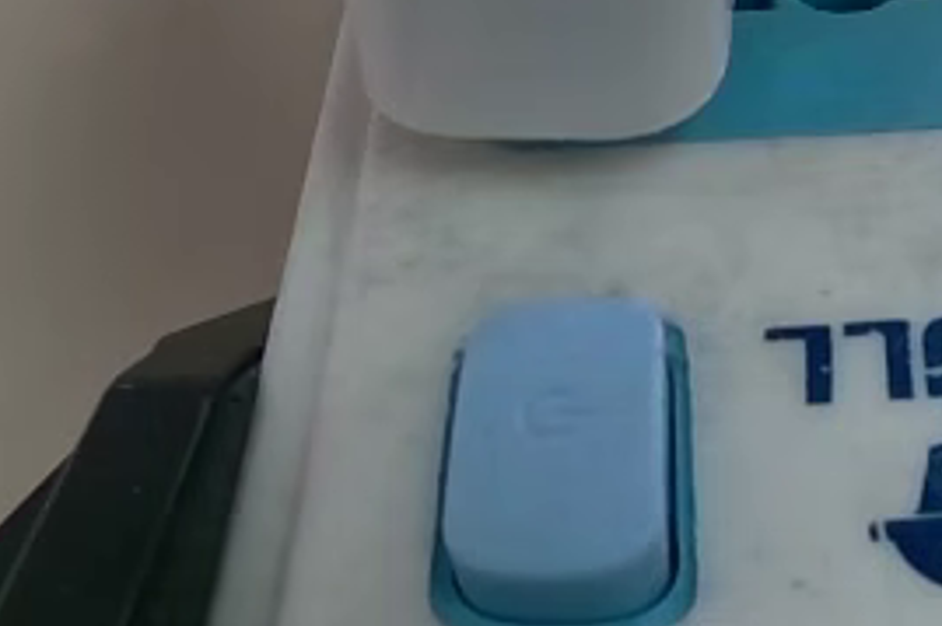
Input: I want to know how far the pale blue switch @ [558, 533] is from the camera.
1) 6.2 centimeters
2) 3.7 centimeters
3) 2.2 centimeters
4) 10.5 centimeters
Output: 1
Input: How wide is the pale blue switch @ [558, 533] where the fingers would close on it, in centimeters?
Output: 1.0 centimeters
